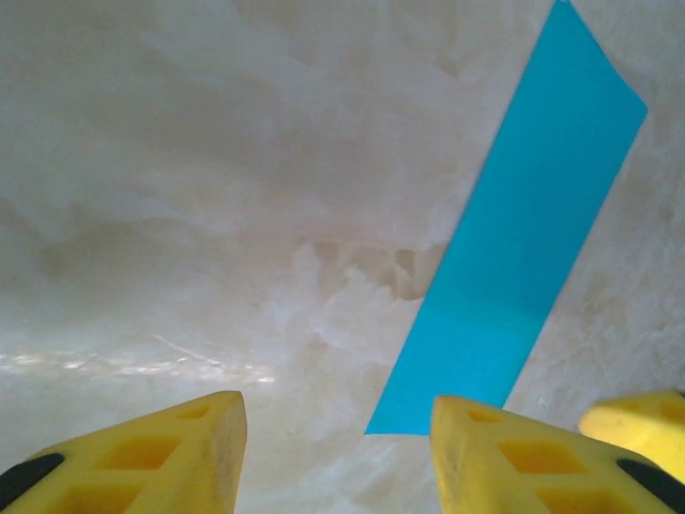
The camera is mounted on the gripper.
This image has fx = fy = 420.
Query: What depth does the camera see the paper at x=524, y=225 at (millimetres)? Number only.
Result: 198
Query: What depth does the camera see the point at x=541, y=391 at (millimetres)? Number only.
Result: 267
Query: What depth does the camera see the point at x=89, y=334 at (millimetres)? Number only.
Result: 111
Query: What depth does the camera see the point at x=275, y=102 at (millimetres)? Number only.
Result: 118
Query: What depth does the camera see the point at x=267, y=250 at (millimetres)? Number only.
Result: 131
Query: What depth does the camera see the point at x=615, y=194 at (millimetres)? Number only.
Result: 235
